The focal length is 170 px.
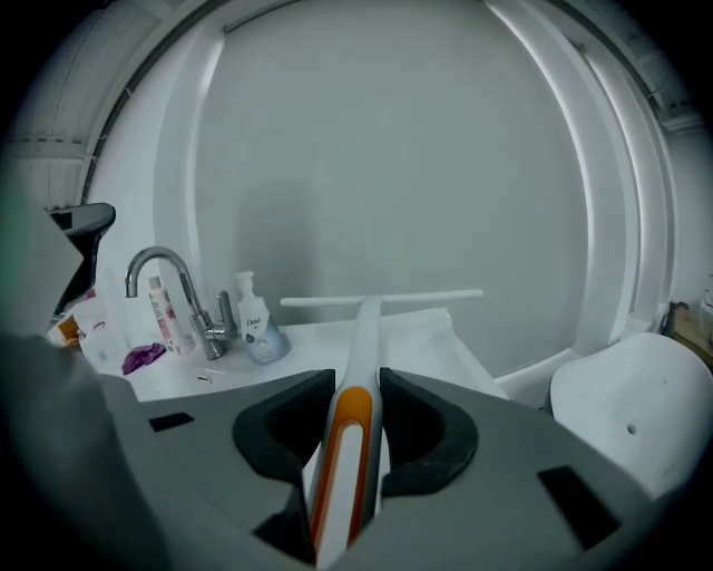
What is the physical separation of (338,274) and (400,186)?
0.880ft

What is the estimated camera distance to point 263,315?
0.256m

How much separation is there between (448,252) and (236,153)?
0.691 meters

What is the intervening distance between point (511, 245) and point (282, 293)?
664mm

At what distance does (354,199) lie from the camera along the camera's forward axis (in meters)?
0.383

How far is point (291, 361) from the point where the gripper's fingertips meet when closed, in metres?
0.216

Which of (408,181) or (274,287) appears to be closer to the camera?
(408,181)

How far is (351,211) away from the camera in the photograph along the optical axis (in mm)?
390

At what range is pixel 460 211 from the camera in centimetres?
36.2

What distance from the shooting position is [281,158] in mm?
373

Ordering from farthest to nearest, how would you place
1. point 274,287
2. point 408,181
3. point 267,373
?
point 274,287 → point 408,181 → point 267,373

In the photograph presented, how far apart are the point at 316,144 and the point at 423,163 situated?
0.278 meters

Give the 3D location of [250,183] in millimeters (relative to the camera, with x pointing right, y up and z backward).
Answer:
(-314, 300, -396)

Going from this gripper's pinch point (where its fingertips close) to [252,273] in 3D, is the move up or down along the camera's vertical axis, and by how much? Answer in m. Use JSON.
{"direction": "up", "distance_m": 0.074}

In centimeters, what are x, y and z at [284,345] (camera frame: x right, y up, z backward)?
(-13.6, -10.9, -28.9)

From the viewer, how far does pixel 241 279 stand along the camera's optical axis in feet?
0.786

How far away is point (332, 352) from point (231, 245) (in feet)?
1.497

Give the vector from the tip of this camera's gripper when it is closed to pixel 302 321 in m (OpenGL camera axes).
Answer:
(-0.154, -0.049, -0.363)

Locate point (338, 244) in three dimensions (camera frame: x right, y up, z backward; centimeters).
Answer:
(-5.0, 10.4, -41.3)

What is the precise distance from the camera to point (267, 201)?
15.91 inches

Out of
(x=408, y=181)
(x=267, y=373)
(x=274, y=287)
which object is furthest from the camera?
(x=274, y=287)

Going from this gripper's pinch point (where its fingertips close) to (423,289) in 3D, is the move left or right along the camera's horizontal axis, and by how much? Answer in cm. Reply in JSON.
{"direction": "right", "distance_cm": 17.6}

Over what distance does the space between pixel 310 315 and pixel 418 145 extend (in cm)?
53.4

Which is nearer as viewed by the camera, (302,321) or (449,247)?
(449,247)

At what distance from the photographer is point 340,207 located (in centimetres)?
39.1

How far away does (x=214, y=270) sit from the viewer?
18.68 inches
